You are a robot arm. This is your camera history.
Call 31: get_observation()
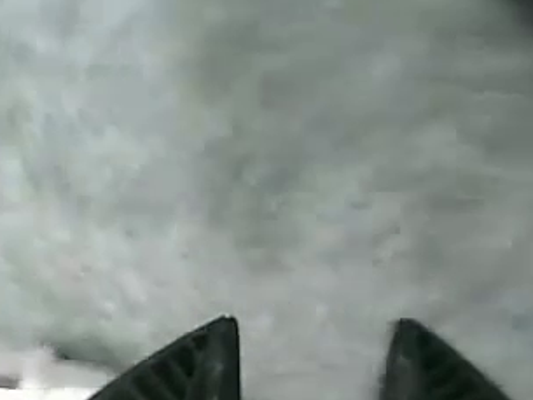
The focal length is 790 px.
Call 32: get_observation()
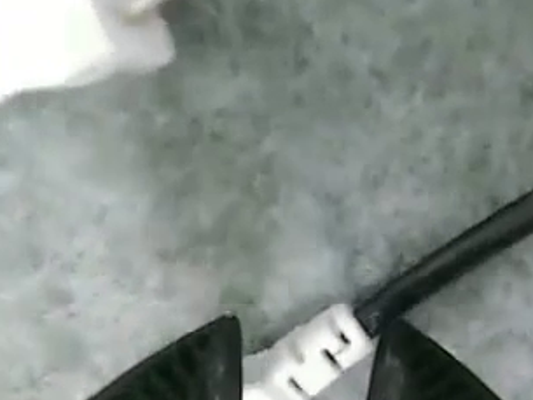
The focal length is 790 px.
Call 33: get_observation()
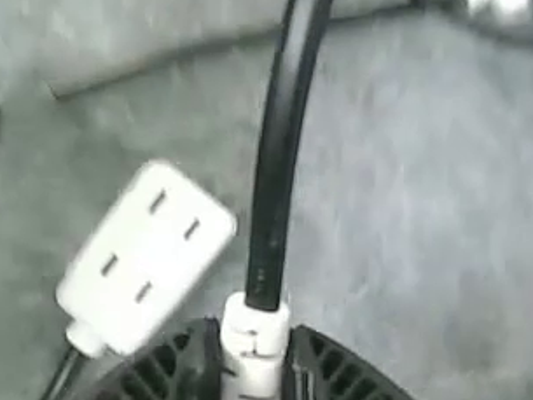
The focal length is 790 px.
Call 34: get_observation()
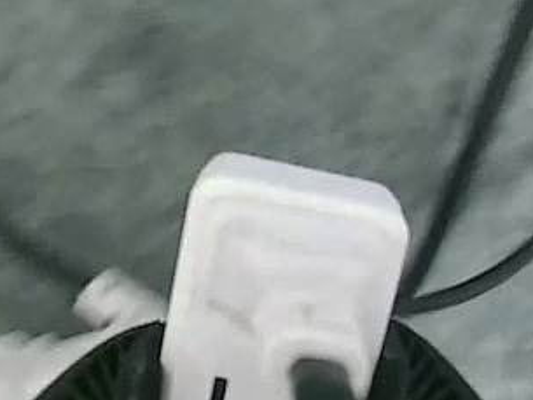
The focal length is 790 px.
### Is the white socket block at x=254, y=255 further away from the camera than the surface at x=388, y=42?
Nope

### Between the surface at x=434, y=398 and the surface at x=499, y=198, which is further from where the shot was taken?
The surface at x=499, y=198

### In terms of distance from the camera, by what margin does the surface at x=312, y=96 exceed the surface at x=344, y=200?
1.7 inches

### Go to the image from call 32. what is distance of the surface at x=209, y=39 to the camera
4.4 inches

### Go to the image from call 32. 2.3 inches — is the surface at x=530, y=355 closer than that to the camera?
Nope

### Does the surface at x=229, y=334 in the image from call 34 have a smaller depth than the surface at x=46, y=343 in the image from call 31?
Yep

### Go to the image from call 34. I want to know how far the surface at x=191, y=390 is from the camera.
4.5 inches

